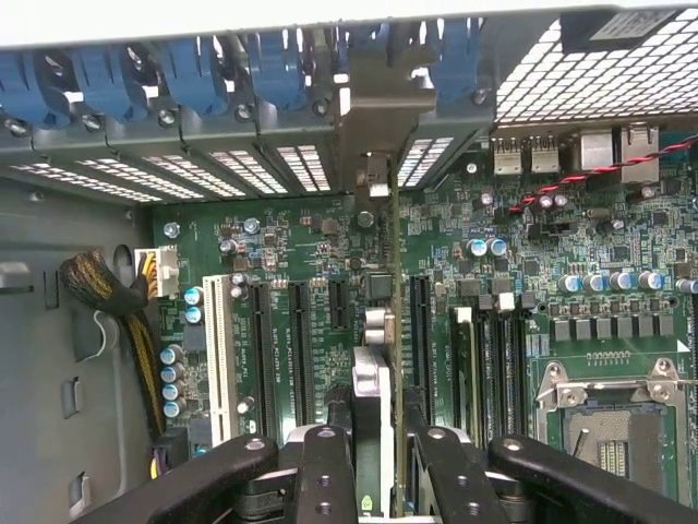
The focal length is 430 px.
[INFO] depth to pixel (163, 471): 20 cm
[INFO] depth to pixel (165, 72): 10 cm
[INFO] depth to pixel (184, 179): 17 cm
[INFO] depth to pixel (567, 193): 22 cm
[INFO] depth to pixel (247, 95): 11 cm
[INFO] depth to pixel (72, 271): 15 cm
